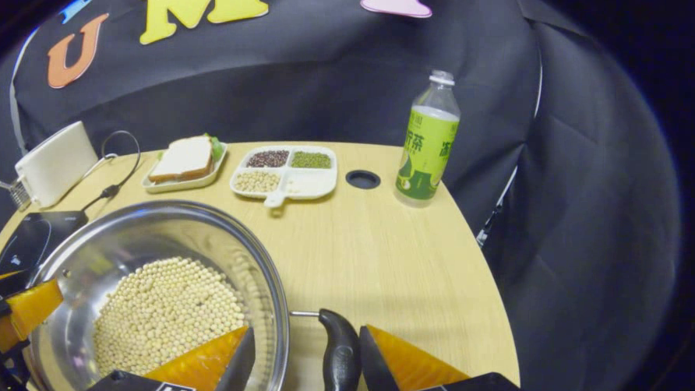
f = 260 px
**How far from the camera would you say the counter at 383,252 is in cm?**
27.6 cm from the camera.

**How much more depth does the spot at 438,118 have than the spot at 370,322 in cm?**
7.1 cm.

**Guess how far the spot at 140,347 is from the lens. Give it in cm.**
I'd say 12.4 cm.

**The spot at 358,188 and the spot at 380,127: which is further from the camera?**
the spot at 380,127

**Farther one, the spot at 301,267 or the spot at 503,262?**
Farther: the spot at 503,262

